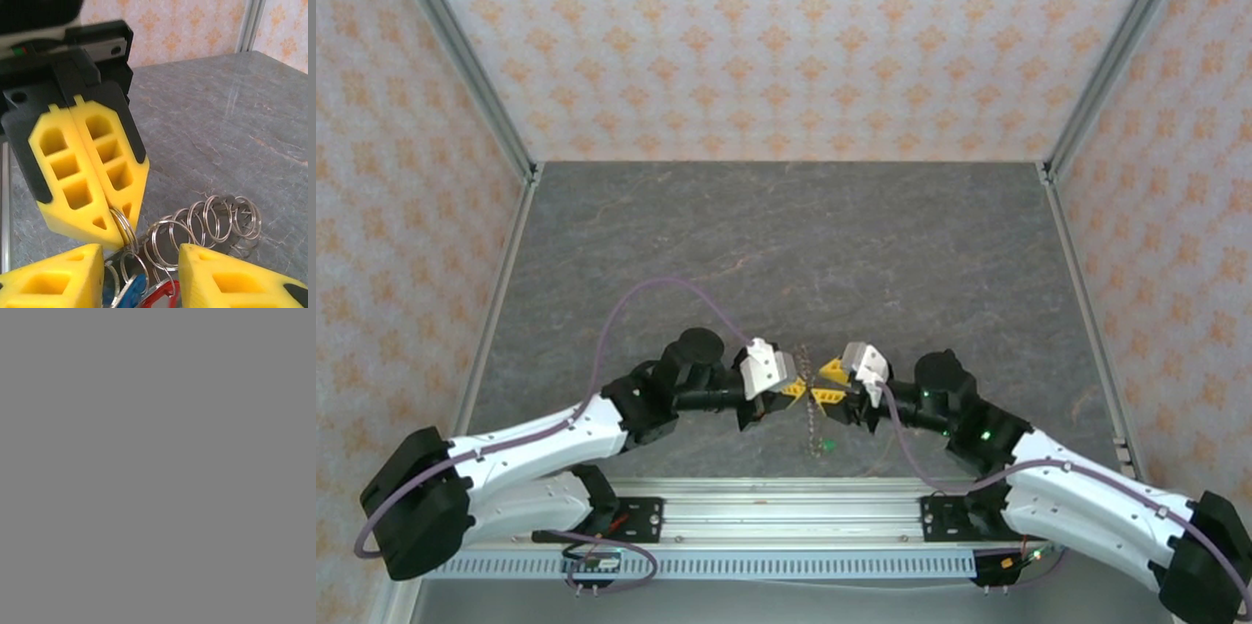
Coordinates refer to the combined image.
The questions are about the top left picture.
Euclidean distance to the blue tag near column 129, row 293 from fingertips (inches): 1.0
